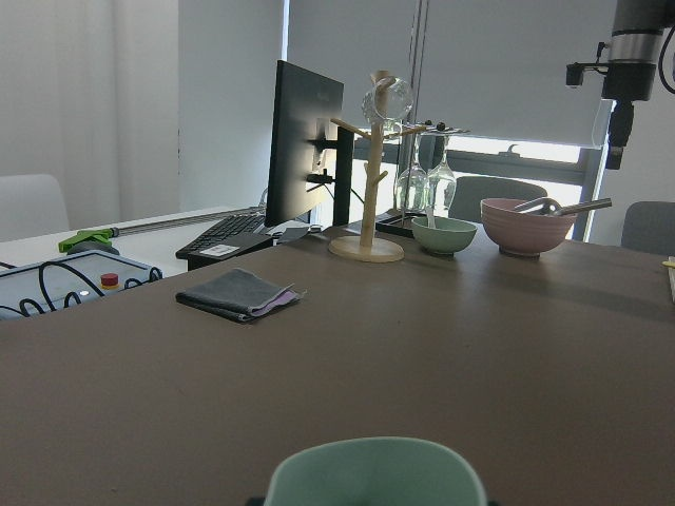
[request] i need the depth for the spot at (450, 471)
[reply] The spot at (450, 471) appears at a camera distance of 173mm.
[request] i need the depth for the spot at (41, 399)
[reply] The spot at (41, 399) appears at a camera distance of 422mm.
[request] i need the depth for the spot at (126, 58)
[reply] The spot at (126, 58) appears at a camera distance of 2287mm.
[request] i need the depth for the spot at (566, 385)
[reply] The spot at (566, 385) appears at a camera distance of 517mm.
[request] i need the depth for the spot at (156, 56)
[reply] The spot at (156, 56) appears at a camera distance of 2204mm.
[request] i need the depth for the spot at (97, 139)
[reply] The spot at (97, 139) appears at a camera distance of 2411mm.
